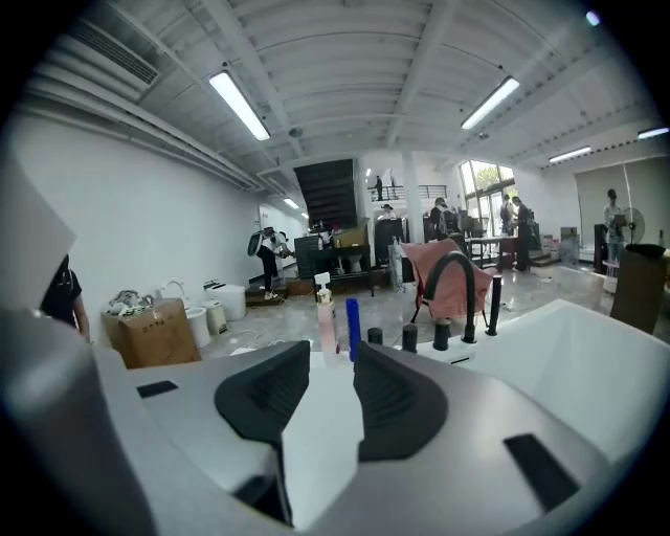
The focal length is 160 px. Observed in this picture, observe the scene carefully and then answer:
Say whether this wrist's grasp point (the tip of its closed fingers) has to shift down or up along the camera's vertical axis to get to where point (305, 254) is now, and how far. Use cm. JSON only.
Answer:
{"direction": "up", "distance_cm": 25.8}

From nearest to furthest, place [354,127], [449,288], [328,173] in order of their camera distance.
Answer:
[449,288], [354,127], [328,173]

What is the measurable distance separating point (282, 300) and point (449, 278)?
2622 millimetres

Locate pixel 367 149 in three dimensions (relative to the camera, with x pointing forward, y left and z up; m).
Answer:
(2.656, -0.651, 2.271)

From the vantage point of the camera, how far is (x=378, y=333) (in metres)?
0.405

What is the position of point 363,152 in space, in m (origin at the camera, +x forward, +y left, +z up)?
(2.714, -0.575, 2.232)

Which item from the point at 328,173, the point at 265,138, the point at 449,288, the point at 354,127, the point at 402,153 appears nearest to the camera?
the point at 449,288

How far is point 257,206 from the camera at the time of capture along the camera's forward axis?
4.118m

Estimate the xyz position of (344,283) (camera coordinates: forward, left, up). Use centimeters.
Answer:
(309.2, -20.0, -36.5)

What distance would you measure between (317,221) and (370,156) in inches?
93.54

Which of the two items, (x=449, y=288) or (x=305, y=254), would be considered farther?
(x=305, y=254)

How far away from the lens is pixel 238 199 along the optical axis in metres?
3.298

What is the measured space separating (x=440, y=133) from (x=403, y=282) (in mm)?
3087

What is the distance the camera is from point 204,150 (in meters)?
1.665

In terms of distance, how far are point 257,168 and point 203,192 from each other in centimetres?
141.8

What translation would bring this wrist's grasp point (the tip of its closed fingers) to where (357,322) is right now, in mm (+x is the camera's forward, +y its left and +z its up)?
(288, -66, -99)

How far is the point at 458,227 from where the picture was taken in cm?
208.5

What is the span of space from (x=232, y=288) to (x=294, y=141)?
2669mm

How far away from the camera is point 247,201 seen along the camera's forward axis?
3671 millimetres

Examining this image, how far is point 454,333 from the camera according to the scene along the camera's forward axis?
1221 mm

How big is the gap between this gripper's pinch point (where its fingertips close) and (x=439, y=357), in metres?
0.456

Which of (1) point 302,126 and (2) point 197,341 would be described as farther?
(1) point 302,126

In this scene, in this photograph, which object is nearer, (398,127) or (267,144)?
(398,127)

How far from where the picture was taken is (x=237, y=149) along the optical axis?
2291 millimetres

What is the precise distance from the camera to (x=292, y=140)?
222.8 cm

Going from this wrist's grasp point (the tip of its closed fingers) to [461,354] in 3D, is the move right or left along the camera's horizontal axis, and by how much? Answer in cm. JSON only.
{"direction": "right", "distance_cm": 38.2}

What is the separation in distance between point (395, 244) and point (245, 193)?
3821 millimetres
